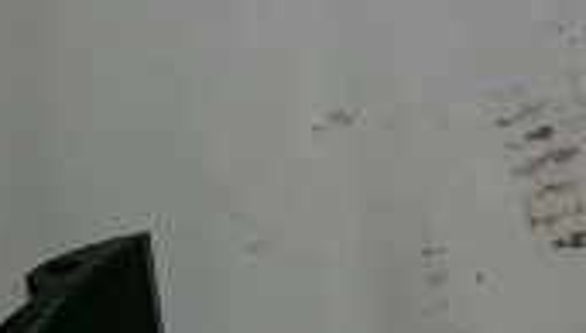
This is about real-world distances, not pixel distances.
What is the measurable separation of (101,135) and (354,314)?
121 mm

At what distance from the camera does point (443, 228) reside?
0.281m

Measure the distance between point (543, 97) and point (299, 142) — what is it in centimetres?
10.0

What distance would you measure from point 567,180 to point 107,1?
0.661ft

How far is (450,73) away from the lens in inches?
11.92

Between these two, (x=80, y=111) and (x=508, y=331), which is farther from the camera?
(x=80, y=111)

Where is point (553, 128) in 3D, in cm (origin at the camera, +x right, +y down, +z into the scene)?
(10.5, -1.6, 29.0)

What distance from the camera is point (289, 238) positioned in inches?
11.30

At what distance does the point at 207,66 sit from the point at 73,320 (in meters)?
0.239

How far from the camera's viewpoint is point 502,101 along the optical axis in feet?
0.972

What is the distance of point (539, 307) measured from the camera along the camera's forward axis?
26.7 cm

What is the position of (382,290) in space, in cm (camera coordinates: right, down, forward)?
(3.4, 4.6, 27.6)

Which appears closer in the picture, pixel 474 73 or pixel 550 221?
pixel 550 221

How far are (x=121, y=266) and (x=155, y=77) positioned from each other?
0.229 m

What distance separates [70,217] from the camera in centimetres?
29.9

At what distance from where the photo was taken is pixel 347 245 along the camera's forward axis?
0.284 meters

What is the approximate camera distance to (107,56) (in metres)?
0.321

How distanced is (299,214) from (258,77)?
0.060 metres

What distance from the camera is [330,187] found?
0.958 feet

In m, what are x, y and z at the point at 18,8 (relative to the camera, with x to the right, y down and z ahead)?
(-0.109, -0.063, 0.333)

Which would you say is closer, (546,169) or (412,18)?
(546,169)
